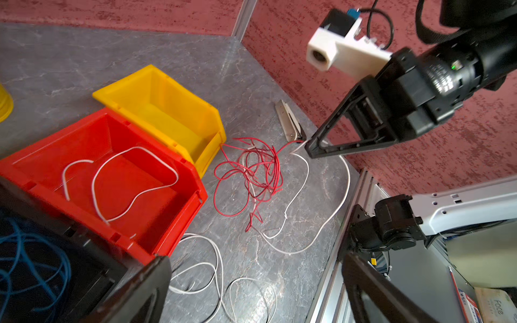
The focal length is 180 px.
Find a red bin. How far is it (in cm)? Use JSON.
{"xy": [148, 232], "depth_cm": 26.0}
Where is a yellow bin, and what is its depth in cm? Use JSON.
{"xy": [149, 99], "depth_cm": 36.6}
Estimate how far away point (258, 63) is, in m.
0.727
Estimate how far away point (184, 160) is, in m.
0.263
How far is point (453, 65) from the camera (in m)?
0.160
